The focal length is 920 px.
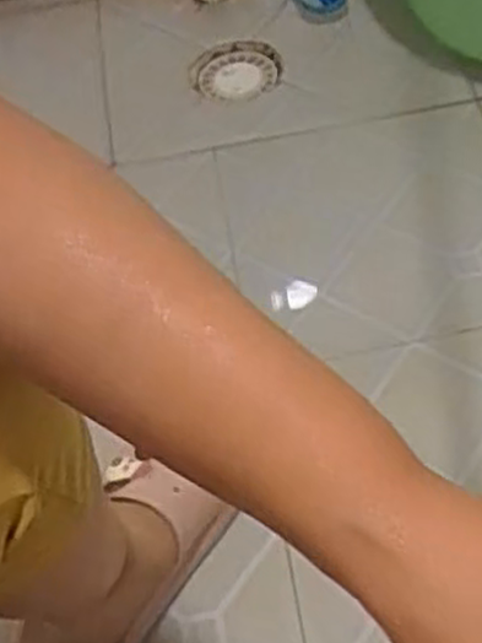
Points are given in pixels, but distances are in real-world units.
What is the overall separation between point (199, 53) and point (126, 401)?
2.804 feet

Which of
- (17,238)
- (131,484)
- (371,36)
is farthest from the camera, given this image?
(371,36)

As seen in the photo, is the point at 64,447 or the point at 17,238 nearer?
the point at 17,238

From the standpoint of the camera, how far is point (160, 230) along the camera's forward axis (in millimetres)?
291

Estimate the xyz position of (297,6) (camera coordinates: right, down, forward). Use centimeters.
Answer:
(6.6, -36.6, 106.5)

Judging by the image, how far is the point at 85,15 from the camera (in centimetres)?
112.3

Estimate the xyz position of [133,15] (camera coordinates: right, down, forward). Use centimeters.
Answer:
(-12.7, -36.3, 110.4)

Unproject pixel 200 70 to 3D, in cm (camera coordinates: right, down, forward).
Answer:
(-4.6, -28.9, 106.5)

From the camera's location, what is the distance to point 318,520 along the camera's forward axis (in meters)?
0.247

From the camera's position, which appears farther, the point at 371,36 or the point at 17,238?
the point at 371,36

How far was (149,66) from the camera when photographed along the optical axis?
110.7 centimetres

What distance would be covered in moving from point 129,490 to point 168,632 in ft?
0.391

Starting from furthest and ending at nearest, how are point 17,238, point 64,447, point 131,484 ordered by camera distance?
point 131,484 → point 64,447 → point 17,238

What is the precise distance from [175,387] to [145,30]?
914 mm

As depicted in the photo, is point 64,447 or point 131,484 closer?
point 64,447

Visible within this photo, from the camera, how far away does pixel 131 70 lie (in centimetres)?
112.8

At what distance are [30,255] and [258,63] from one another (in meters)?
0.814

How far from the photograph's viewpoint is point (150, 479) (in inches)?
27.09

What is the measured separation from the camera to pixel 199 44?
3.492ft

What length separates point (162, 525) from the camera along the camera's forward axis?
0.676 meters

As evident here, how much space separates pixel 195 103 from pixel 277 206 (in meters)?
0.173

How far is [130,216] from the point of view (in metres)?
0.289

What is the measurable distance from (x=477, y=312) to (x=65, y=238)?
661 mm
